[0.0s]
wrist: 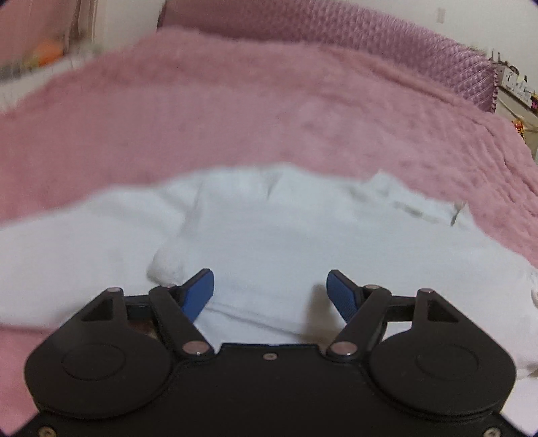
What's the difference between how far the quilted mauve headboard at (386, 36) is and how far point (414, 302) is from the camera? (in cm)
84.0 cm.
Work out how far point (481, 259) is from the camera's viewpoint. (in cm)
21.2 cm.
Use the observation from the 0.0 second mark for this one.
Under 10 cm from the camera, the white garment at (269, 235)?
No.
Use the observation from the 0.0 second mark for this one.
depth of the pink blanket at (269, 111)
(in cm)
52.3 cm.
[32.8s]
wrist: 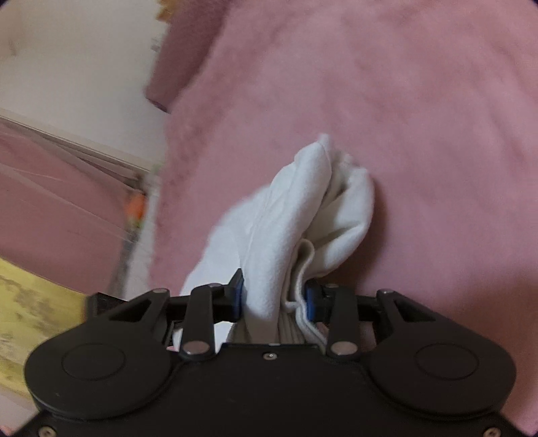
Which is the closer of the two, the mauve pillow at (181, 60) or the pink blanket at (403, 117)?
The pink blanket.
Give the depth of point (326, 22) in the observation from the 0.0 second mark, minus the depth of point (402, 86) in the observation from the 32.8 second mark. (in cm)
80.9 cm.
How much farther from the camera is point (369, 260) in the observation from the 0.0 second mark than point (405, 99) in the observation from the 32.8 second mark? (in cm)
3.9 cm.
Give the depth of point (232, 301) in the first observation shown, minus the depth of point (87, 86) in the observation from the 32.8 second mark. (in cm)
-113.9 cm.
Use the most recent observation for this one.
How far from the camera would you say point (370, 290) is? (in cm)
13.7 cm.
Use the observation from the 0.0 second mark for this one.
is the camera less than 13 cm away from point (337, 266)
No.
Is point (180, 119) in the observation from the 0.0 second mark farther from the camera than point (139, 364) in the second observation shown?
Yes.
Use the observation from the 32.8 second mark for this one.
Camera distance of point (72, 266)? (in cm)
106.2 cm.
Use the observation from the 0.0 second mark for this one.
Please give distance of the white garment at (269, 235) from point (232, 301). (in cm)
6.9 cm.
